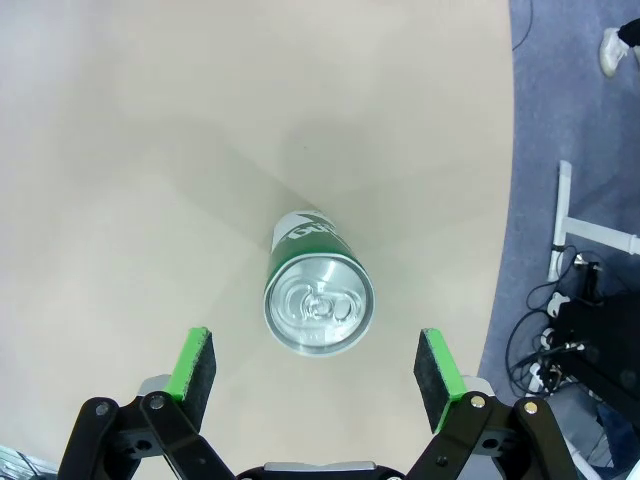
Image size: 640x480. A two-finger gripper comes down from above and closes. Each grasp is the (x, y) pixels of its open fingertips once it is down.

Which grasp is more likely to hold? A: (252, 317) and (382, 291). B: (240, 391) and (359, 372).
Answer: A

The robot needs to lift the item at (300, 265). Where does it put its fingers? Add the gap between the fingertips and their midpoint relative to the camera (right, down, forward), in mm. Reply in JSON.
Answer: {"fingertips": [[247, 305], [379, 263]], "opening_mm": 75, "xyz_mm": [-4, 20, 194]}

